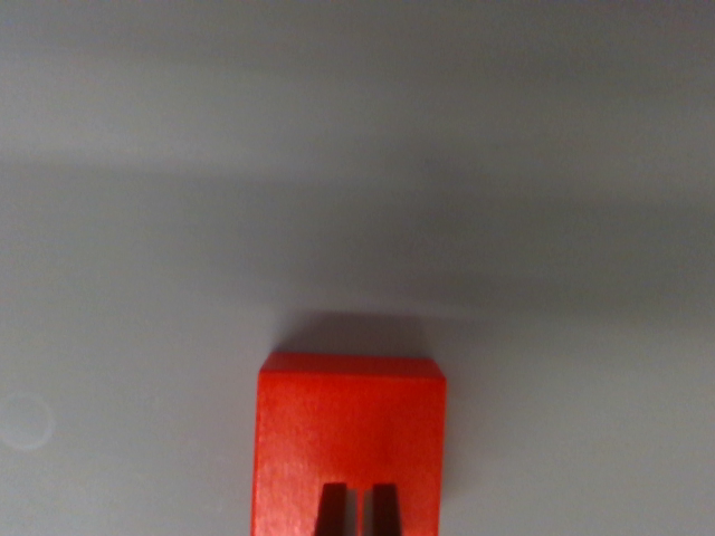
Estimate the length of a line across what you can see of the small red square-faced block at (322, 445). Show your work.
True size ≈ 4.3 cm
Endpoints: (255, 443), (441, 451)
Size in the image = √((441 - 255)² + (451 - 443)²) = 186 px
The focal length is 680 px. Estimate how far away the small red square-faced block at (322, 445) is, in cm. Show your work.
Depth = focal length × true size / size in the image = 680 × 4.3 / 186 = 15.7 cm
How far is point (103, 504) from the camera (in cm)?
18.1
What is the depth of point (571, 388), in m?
0.179
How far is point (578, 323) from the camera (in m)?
0.177
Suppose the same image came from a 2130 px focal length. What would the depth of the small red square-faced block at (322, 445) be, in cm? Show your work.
Depth = focal length × true size / size in the image = 2130 × 4.3 / 186 = 49.2 cm
